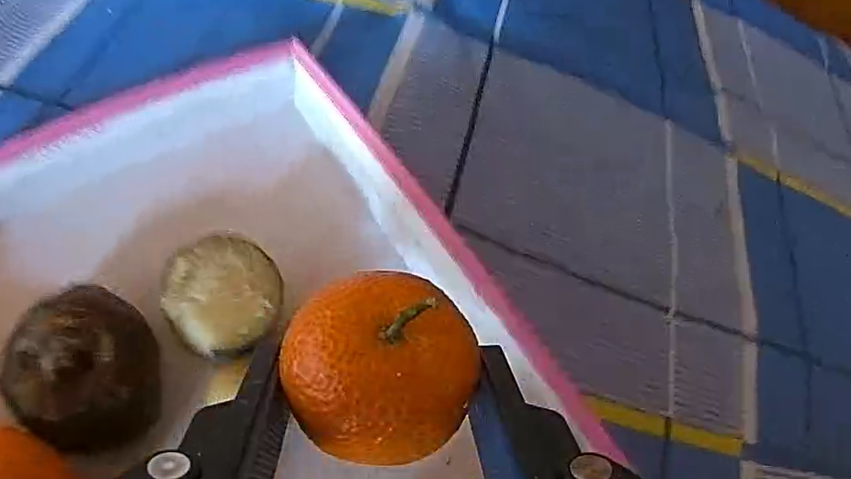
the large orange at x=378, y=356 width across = 0.037m.
